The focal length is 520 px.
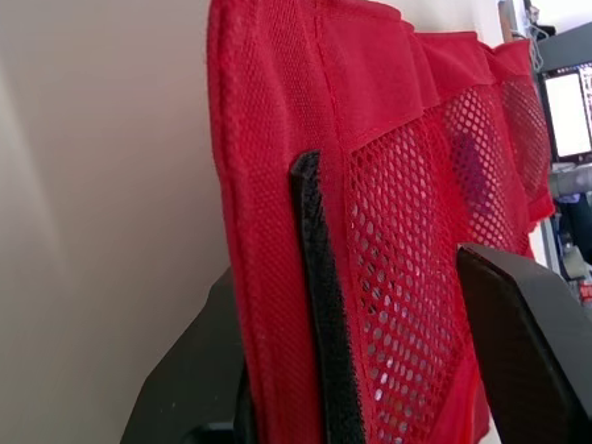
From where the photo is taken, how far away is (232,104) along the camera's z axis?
61 mm

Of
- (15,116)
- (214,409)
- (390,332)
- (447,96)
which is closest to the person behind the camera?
(214,409)

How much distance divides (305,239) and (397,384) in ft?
0.20

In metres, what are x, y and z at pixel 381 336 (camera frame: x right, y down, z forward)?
(0.018, 0.024, 0.109)

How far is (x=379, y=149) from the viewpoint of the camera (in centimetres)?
12.2

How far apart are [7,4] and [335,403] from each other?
76mm

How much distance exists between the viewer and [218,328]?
0.07 metres

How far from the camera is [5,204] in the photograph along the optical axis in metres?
0.08

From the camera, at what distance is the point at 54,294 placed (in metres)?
0.08

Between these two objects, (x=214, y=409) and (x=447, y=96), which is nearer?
(x=214, y=409)

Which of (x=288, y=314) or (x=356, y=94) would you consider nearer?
(x=288, y=314)

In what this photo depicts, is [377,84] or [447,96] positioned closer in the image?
[377,84]

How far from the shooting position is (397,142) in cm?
13.2

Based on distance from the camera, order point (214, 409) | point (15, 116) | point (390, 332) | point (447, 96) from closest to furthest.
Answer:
1. point (214, 409)
2. point (15, 116)
3. point (390, 332)
4. point (447, 96)

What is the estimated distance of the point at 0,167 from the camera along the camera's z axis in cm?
7.7

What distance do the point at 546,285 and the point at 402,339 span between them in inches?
1.86

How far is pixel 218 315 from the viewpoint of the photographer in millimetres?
71

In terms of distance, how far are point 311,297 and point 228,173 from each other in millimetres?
19

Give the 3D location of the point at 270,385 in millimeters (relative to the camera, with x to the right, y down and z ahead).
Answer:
(-3, 19, 61)

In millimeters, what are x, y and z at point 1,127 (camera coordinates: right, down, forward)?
(-43, -14, 78)

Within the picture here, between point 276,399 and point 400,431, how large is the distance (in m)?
0.06

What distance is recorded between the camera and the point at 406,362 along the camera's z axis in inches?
4.53
